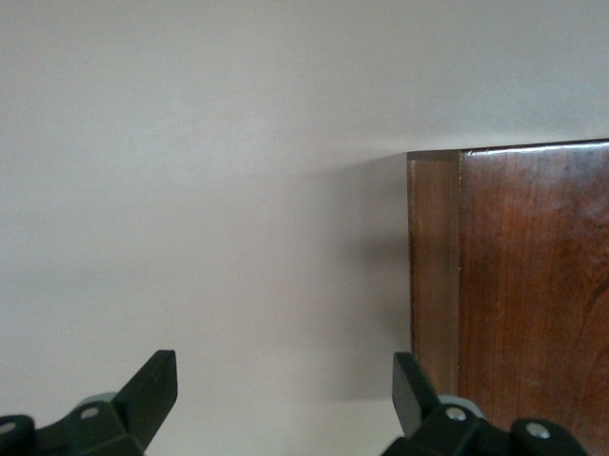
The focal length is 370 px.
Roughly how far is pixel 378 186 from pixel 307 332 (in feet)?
0.855

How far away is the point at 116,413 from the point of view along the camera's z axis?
4.39 inches

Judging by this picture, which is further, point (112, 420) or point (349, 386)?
point (349, 386)

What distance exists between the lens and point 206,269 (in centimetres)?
59.1

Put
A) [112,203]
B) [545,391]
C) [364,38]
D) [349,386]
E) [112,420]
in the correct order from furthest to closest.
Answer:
[349,386], [112,203], [364,38], [545,391], [112,420]

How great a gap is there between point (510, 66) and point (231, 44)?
15.57 inches

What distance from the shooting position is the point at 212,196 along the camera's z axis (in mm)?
568

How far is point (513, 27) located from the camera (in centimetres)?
50.4

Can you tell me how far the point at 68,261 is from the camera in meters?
0.598

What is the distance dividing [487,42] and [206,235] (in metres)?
0.496

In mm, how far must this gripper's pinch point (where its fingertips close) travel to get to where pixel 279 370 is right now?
490

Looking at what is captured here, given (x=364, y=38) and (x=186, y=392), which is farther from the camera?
(x=186, y=392)

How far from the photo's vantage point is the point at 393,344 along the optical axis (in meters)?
0.604

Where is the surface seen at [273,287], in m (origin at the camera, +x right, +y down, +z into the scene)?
(-0.054, 0.089, 0.593)

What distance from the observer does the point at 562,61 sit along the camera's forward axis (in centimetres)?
51.0

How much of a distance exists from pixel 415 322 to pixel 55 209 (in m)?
0.596

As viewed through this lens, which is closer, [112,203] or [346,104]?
[346,104]

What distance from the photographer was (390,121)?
53.5 centimetres

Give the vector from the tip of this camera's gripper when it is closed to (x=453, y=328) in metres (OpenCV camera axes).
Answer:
(0.164, 0.039, 0.222)

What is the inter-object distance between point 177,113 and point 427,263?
41.7cm

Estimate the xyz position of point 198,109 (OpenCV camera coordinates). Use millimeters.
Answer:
(-161, -181, 543)

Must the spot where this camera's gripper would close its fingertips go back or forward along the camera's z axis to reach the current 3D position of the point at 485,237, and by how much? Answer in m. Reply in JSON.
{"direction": "forward", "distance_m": 0.186}

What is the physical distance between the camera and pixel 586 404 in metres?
0.380

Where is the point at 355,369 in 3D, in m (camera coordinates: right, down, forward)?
(0.080, 0.229, 0.616)

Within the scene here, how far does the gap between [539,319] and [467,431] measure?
32.5 cm

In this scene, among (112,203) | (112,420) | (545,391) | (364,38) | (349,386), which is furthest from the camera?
(349,386)

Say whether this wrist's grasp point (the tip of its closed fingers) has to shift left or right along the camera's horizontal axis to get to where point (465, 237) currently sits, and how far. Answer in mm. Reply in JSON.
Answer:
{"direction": "right", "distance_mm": 161}
